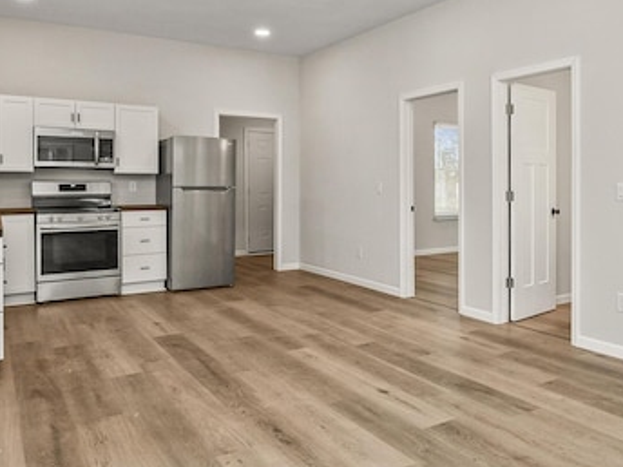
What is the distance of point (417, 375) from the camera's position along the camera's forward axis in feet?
11.4

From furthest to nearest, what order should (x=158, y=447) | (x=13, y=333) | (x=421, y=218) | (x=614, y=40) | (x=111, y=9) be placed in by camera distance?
(x=421, y=218), (x=111, y=9), (x=13, y=333), (x=614, y=40), (x=158, y=447)

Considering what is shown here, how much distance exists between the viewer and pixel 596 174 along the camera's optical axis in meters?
3.78

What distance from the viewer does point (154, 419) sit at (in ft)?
9.82

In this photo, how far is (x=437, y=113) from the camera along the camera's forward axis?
946cm

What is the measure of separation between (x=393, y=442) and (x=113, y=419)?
141cm

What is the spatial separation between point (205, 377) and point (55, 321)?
2.23 metres

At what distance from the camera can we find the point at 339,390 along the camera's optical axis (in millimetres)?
3293

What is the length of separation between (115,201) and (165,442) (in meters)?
4.48

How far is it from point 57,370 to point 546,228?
3973 mm

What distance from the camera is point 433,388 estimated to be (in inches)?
128

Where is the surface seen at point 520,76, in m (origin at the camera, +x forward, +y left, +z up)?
(4.39, -1.66, 1.24)

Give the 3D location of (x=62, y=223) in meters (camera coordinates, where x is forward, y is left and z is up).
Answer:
(5.95, 2.40, 0.10)

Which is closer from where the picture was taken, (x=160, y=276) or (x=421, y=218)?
(x=160, y=276)

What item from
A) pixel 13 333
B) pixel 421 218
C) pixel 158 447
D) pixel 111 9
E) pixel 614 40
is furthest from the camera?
pixel 421 218

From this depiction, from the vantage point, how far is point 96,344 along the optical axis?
4415mm

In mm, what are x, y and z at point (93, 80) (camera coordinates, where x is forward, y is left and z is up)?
(6596, 2355, 1679)

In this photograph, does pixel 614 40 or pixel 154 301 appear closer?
pixel 614 40

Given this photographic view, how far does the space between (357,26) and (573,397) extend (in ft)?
14.6

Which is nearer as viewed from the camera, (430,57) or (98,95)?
(430,57)

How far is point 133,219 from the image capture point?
6320 millimetres

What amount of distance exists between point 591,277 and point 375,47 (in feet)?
11.3

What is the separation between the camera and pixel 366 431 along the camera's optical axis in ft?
8.94
